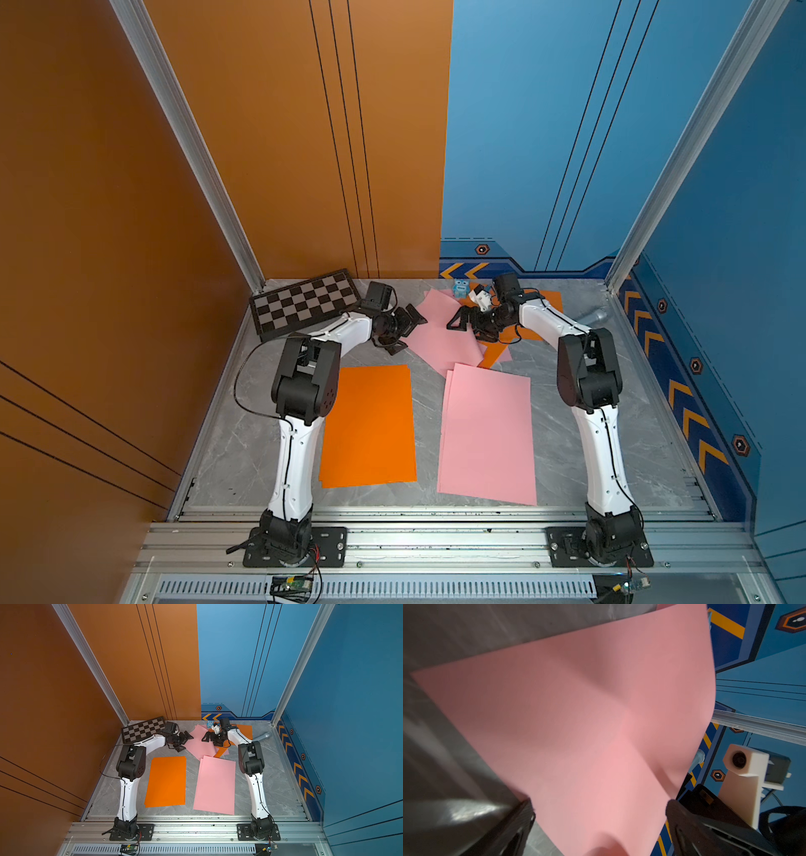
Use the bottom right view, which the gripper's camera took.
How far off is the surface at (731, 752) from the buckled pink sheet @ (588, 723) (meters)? 0.199 m
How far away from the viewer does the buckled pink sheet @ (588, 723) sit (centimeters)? 10.5 cm
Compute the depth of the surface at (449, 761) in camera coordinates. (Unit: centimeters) 6.1 cm
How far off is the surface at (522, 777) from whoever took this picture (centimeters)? 8.7 cm
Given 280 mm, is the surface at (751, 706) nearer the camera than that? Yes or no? No
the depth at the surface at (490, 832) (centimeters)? 6.6 cm
